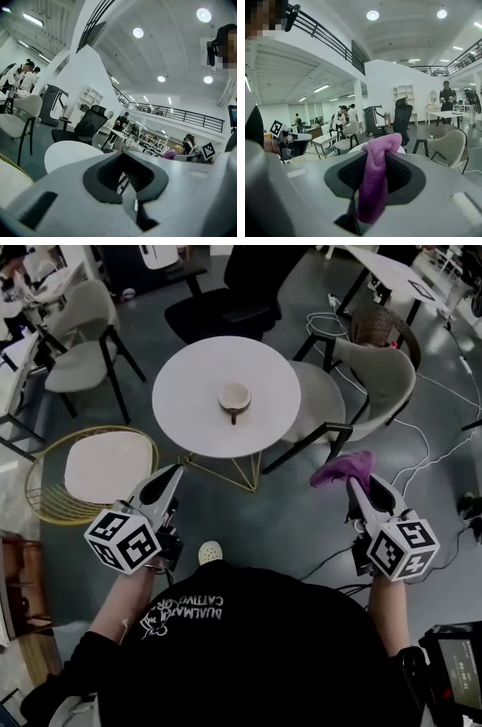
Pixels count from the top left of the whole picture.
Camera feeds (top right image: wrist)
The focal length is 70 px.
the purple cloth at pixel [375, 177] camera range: 10 cm
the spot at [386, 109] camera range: 364 cm
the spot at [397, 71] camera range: 303 cm
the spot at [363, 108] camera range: 334 cm
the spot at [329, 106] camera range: 544 cm
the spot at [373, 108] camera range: 257 cm
